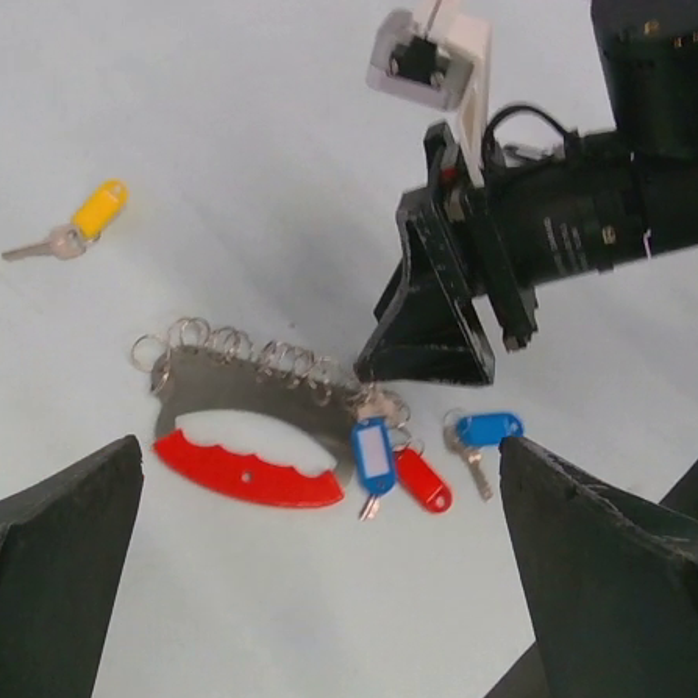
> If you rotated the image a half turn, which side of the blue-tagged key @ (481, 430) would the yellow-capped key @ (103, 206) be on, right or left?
right
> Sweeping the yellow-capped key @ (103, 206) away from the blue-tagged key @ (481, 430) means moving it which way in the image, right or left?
left
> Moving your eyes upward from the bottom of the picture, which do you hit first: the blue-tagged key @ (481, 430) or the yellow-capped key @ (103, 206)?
the blue-tagged key
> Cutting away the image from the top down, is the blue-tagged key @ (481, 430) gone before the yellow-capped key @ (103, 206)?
no
